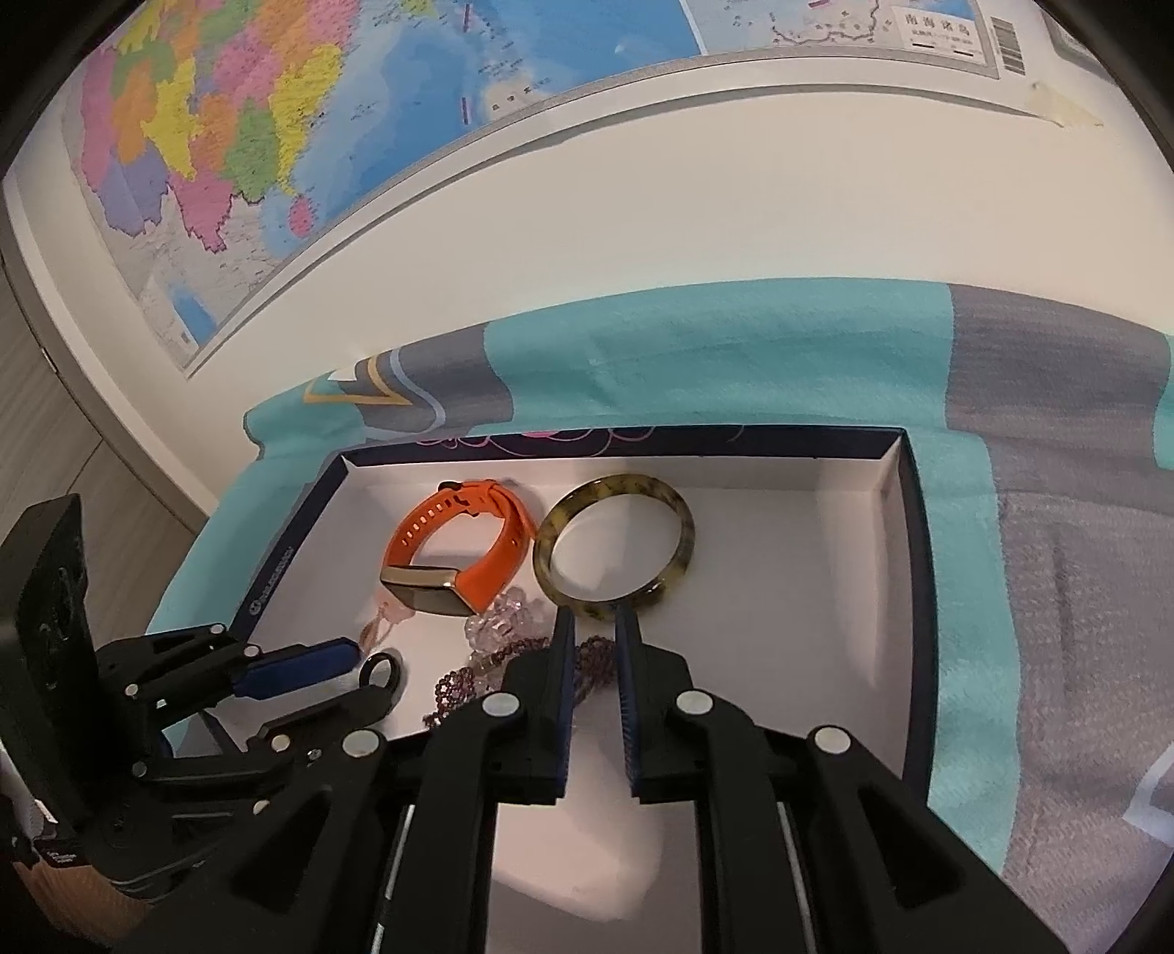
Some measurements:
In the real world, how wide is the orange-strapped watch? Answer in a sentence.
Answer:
It's about 2.6 inches across.
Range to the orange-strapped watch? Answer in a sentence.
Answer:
The camera is 6.3 inches from the orange-strapped watch.
